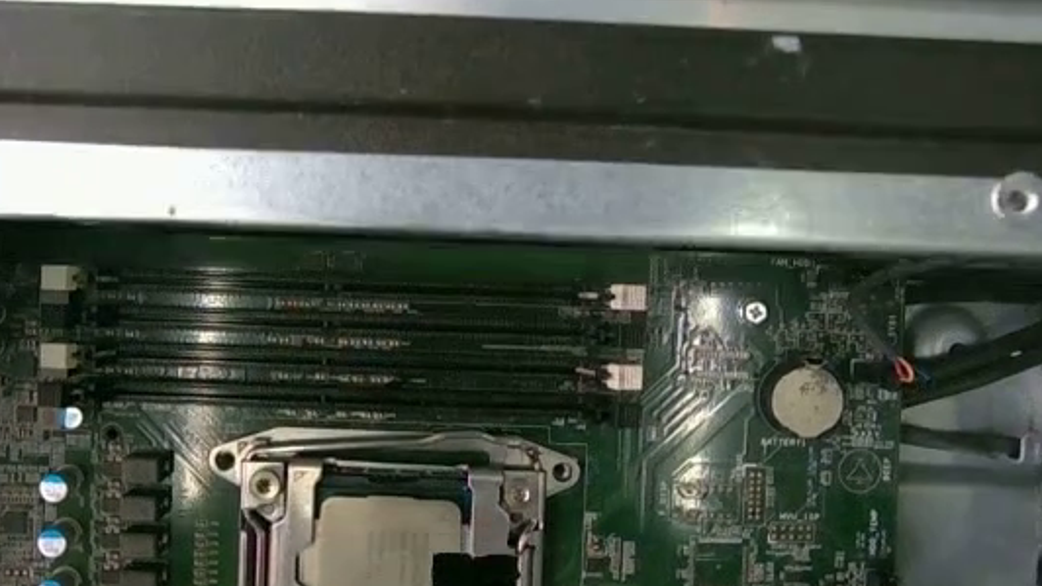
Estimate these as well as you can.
Would 'it's to the right of the chip at (373, 567)' be a correct hint for locating the coin battery at (805, 392) in this photo?
yes
Splitting the image with a vertical line between the coin battery at (805, 392) and the chip at (373, 567), is the coin battery at (805, 392) in the right or left part?
right
